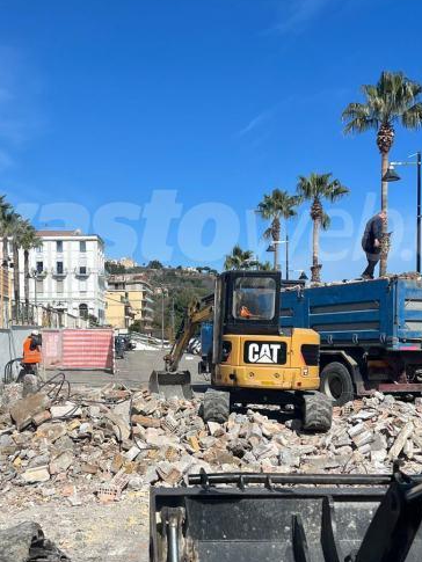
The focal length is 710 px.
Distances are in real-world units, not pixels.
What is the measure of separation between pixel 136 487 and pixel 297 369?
4481 millimetres

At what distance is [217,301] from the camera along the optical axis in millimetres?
13387

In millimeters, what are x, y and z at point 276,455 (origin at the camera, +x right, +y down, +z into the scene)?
(989, 2644, 10639)

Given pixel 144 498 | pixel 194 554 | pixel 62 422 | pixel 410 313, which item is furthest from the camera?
pixel 410 313

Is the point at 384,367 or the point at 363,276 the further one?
the point at 363,276

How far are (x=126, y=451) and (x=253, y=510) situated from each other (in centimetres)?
676

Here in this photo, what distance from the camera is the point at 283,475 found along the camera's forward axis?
4474 millimetres

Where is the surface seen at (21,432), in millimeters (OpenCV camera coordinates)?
(-3227, 2588, 11728)

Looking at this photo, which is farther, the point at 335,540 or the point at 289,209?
the point at 289,209

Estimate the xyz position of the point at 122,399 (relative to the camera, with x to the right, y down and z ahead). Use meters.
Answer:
(-1.86, 2.49, 14.69)

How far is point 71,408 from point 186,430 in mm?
2117

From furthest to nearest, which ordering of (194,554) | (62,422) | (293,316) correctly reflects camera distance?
(293,316)
(62,422)
(194,554)

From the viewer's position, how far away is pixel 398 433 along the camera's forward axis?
462 inches

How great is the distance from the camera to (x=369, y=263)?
23.6m

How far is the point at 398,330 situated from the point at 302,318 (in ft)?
13.3

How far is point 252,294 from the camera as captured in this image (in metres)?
13.3

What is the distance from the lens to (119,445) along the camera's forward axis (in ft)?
35.5

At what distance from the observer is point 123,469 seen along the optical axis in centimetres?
1005

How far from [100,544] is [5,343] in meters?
21.7

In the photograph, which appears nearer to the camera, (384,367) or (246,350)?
(246,350)

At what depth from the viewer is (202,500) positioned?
13.6ft

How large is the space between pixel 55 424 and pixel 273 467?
12.4 feet

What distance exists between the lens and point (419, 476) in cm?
331
